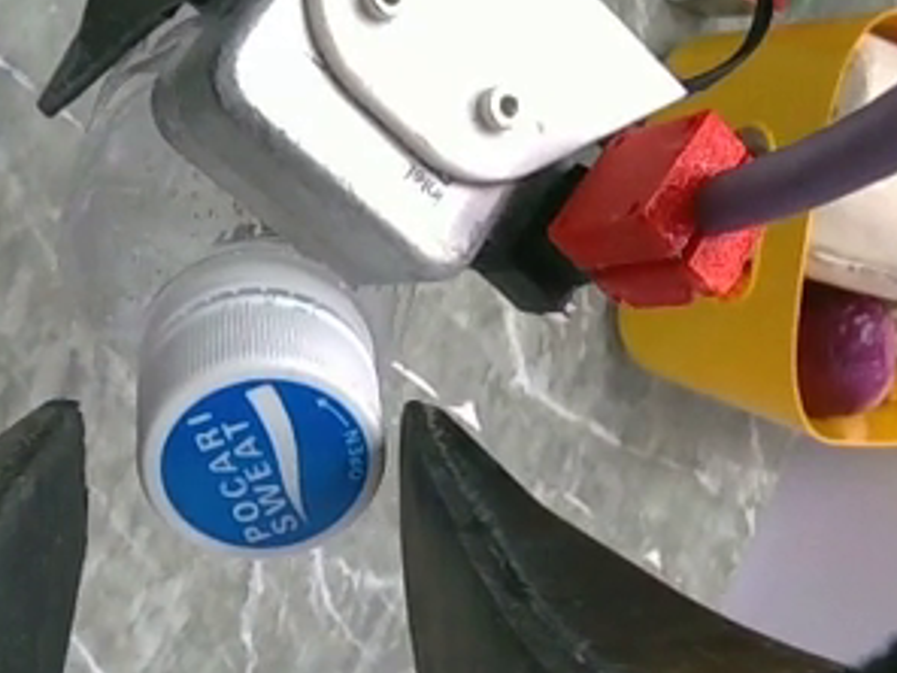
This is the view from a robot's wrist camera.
I'm curious, is the white cap seen at [262, 419] wider than 40 millimetres? no
Does the bottle have to move left or right to be centred horizontally in the picture? right
What is the camera-frame offset (left/right, up/down, forward/back) of the white cap seen at [262, 419] relative to the bottle seen at [253, 350]? (in mm) Use signs: + is left and up and forward. (-1, -8, 1)
